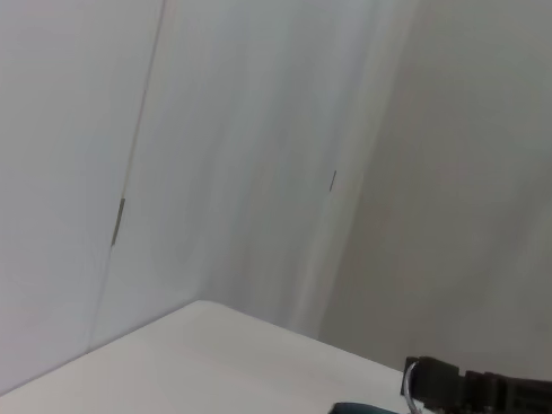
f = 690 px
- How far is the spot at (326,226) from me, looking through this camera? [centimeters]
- About 134.3 centimeters.
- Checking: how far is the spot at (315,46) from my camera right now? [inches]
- About 36.2 inches.
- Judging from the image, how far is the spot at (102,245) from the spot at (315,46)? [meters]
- About 0.470 meters.
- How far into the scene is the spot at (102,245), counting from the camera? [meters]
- About 0.569 meters.
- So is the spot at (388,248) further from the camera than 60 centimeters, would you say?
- Yes.
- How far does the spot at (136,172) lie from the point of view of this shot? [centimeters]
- About 58.2 centimeters.
